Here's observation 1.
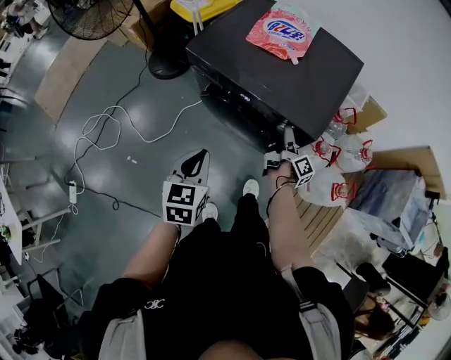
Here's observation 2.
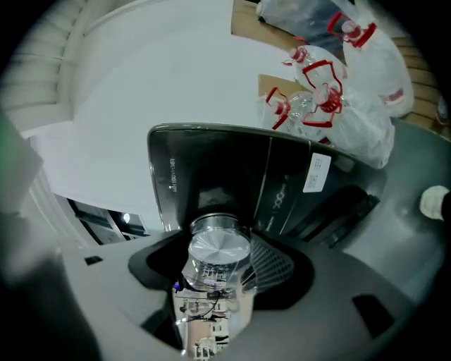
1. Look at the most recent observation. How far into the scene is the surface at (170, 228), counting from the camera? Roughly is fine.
Measured from the camera, the surface at (170, 228) is 10 cm away.
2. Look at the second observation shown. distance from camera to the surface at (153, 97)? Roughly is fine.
The surface at (153, 97) is at a depth of 58 cm.
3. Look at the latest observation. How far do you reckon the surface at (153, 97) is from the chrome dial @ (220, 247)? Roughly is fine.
Going straight from the surface at (153, 97) to the chrome dial @ (220, 247) covers 96 cm.
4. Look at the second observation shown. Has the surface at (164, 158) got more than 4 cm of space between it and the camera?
yes
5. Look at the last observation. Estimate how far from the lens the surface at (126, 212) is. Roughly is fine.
The surface at (126, 212) appears at a camera distance of 103 cm.
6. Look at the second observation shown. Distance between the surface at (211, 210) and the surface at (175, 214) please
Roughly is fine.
The distance from the surface at (211, 210) to the surface at (175, 214) is 3 cm.
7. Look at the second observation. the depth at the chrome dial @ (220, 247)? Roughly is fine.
The camera is separated from the chrome dial @ (220, 247) by 8 cm.
